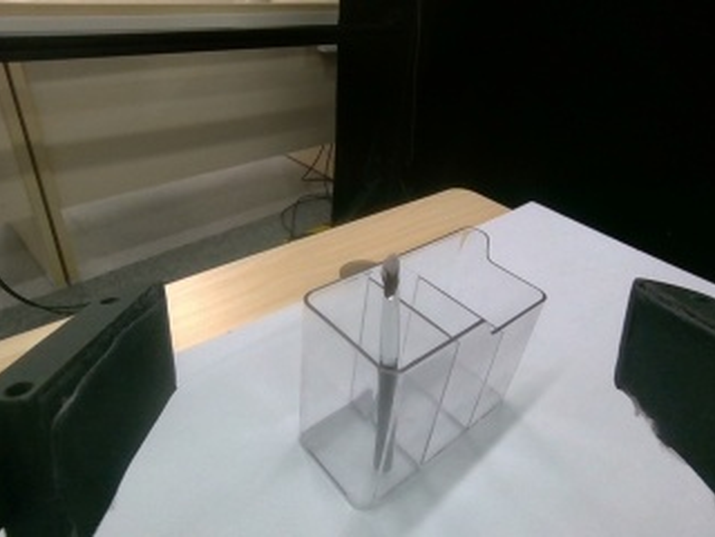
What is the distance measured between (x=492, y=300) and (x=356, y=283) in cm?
9.5

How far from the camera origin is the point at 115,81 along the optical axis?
1229 mm

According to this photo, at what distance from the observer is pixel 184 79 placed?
1.35 m

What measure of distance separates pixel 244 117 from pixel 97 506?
1610 mm

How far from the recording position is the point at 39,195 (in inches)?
47.92

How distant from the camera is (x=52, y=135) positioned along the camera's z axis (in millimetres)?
1182

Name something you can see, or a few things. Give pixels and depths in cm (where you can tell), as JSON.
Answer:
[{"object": "pen", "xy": [385, 370], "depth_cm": 19.0}, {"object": "organizer", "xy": [463, 325]}]

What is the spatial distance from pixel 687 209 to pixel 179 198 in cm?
152.9

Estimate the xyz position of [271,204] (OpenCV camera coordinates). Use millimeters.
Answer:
(-347, -256, 1943)

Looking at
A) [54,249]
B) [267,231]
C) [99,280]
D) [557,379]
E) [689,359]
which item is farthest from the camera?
[267,231]

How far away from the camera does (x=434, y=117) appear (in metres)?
1.35

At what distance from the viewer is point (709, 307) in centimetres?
8.1

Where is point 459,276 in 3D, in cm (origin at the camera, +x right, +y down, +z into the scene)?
(6.1, 0.5, 29.5)

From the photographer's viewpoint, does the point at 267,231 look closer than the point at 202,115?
No

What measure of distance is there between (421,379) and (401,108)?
1.31m

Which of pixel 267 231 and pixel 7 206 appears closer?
pixel 7 206

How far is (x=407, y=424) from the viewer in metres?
0.22

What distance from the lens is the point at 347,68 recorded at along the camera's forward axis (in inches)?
50.14
